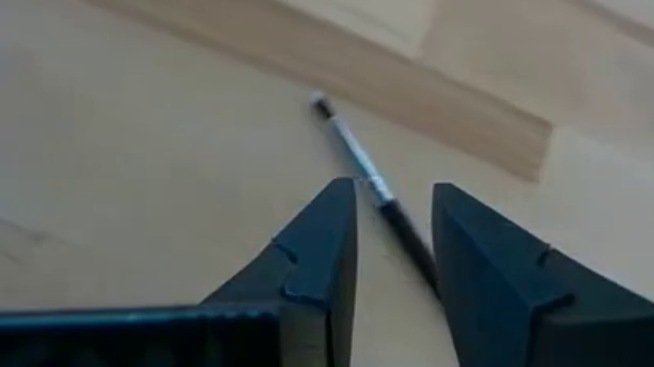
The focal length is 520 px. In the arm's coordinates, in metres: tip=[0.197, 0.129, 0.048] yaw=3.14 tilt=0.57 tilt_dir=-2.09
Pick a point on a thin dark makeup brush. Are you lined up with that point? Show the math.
Thin dark makeup brush: pixel (353, 147)
Where the gripper would land: (342, 199)
Error right in the picture ≈ 0.003 m
Error up in the picture ≈ 0.015 m
Picture right, in the arm's axes = (cos(yaw), sin(yaw)) = (cos(3.14), sin(3.14)) = (-1.000, 0.002)
Picture up, in the arm's axes = (-sin(yaw), cos(yaw)) = (-0.002, -1.000)
Move = error right × picture right + error up × picture up = 0.003 × (-1.000, 0.002) + 0.015 × (-0.002, -1.000) = (-0.003, -0.015) m
Goal = tip + move = (0.197, 0.129) + (-0.003, -0.015) = (0.194, 0.114) m
Distance to move = √((-0.003)² + (-0.015)²) = 0.015 m
Lined up (within 0.02 m)? 0.015 < 0.02, so yes
